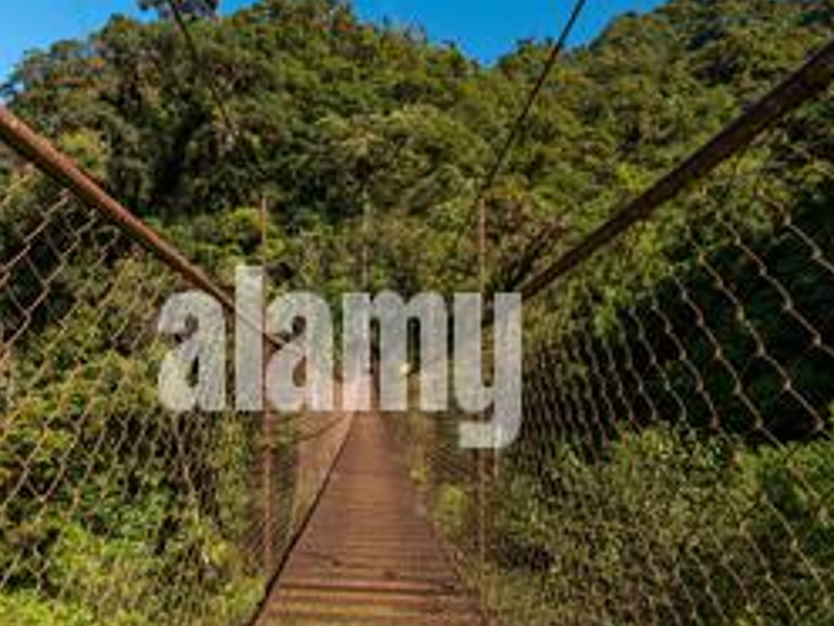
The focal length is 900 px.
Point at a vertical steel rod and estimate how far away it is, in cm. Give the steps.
Location: (482, 449)
Opposite edges: (482, 200), (482, 597)
Size in pixels = 597 − 200 = 397 px
True size ≈ 170.0 cm
Distance from the camera = focal length × true size ÷ size in pixels = 900 × 170.0 ÷ 397 = 385.4 cm
